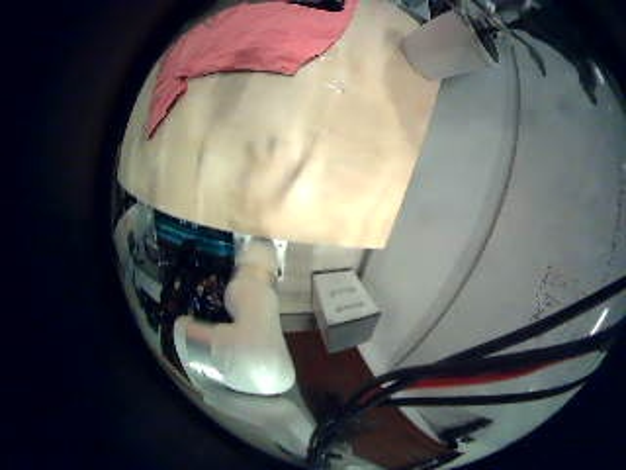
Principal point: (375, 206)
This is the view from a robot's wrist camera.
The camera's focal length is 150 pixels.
the spot at <443, 306> depth - 0.66m
the spot at <486, 161> observed depth - 0.61m
straight-line distance the spot at <486, 161> to the spot at <488, 171> - 0.05m
